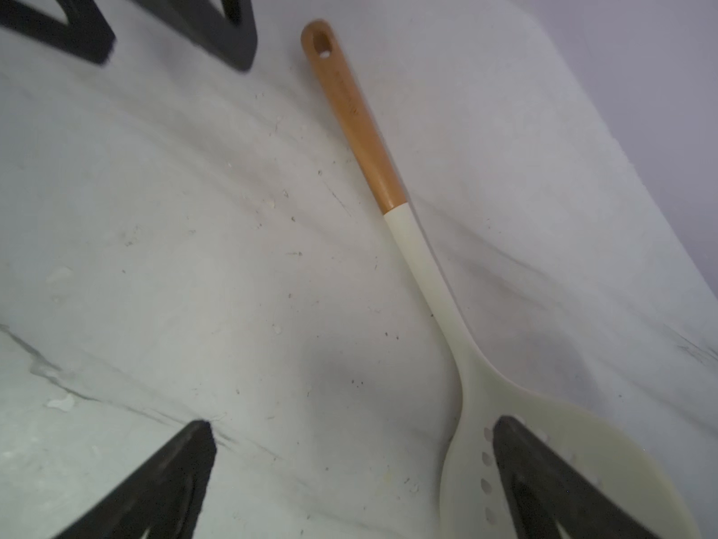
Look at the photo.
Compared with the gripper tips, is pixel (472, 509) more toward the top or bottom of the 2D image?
Bottom
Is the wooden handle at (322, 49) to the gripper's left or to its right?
Left
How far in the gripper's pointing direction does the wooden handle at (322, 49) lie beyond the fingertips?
Around 170 millimetres
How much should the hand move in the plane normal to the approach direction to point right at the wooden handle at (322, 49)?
Left 19 millimetres, up 116 millimetres
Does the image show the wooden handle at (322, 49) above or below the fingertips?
Above
